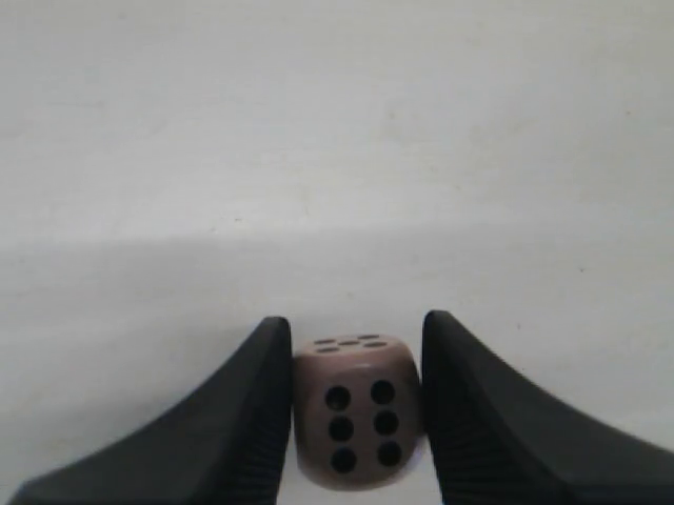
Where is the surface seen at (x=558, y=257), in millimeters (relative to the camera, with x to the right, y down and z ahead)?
(101, 11, 236)

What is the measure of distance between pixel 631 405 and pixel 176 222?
0.218 meters

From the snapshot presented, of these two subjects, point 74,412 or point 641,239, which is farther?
point 641,239

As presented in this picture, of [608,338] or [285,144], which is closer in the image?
[285,144]

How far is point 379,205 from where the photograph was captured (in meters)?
0.213

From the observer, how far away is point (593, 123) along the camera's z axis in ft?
0.808

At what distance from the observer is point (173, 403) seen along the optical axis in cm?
18.7

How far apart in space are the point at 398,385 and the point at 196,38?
6.00 inches

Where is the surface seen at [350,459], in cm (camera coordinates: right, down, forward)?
(0.3, 4.7, 10.8)

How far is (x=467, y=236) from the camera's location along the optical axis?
224 millimetres

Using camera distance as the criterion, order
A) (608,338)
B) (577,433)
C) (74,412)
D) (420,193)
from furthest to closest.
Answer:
(608,338) > (420,193) > (74,412) > (577,433)

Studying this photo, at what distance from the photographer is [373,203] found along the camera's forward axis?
21.3 cm

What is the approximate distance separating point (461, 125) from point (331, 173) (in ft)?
0.208

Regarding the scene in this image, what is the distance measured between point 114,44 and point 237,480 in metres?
0.171

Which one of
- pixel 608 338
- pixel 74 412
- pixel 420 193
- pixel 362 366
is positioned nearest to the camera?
pixel 362 366

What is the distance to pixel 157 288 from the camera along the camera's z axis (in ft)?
0.616

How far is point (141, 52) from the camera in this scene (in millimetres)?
191

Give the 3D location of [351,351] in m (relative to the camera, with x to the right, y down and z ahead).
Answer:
(0.003, 0.026, 0.111)

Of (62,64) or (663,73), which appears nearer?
(62,64)

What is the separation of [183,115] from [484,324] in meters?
0.150

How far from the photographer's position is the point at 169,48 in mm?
194

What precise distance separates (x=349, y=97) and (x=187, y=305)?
0.104 m

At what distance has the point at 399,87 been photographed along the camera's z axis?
0.720 ft
